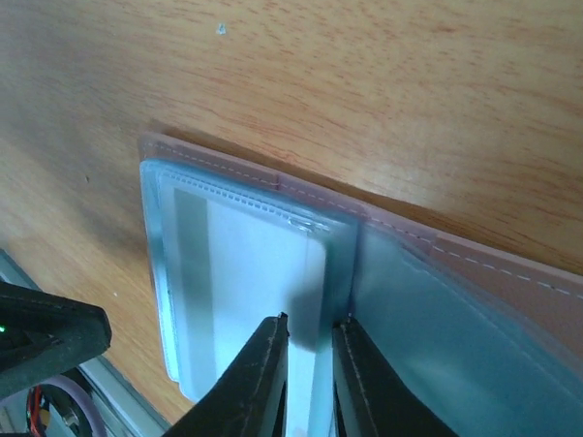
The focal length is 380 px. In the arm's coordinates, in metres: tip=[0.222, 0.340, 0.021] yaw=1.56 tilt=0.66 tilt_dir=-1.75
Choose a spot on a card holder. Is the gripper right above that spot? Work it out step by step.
Card holder: pixel (250, 242)
Where the gripper would land: (309, 336)
Gap right in the picture ≈ -0.018 m
Gap up in the picture ≈ 0.021 m
Picture right, in the arm's axes = (cos(yaw), sin(yaw)) = (cos(1.56), sin(1.56)) = (0.011, 1.000)
Picture up, in the arm's axes = (-sin(yaw), cos(yaw)) = (-1.000, 0.011)
Move = gap right * picture right + gap up * picture up = -0.018 * (0.011, 1.000) + 0.021 * (-1.000, 0.011) = (-0.021, -0.018) m
Goal = tip + move = (0.222, 0.340) + (-0.021, -0.018) = (0.201, 0.322) m
Length of the move = sqrt((-0.021)^2 + (-0.018)^2) = 0.028 m
Lined up (within 0.02 m)? 0.028 >= 0.02, so no
